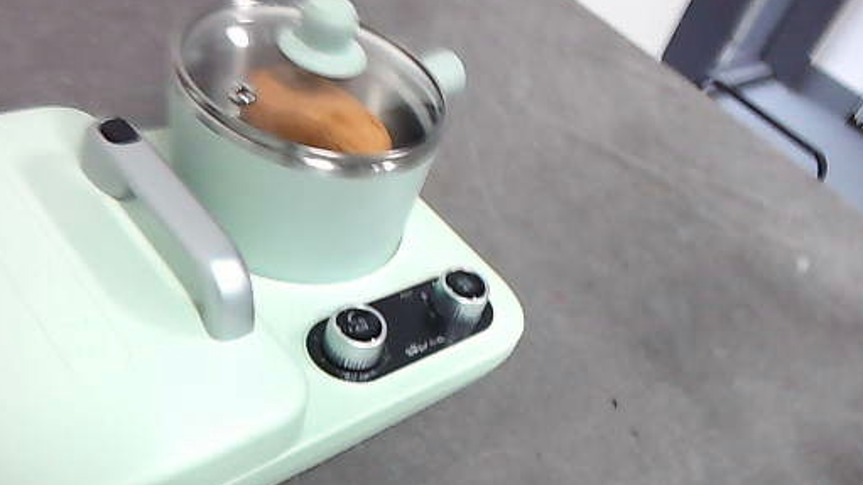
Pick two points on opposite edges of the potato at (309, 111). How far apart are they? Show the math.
Real size ≈ 8.0 cm
Edges: (255, 95), (391, 136)
Apparent size = sqrt((391 - 255)^2 + (136 - 95)^2) = 142 px
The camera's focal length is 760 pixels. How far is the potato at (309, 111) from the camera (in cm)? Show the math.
Distance from the camera = focal length * real size / apparent size = 760 * 8.0 / 142 = 42.8 cm
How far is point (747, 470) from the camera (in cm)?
54.2
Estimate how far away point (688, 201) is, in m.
0.763
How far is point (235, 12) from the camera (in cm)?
45.6
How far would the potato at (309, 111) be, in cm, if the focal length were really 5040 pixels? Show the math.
Distance from the camera = focal length * real size / apparent size = 5040 * 8.0 / 142 = 283.9 cm
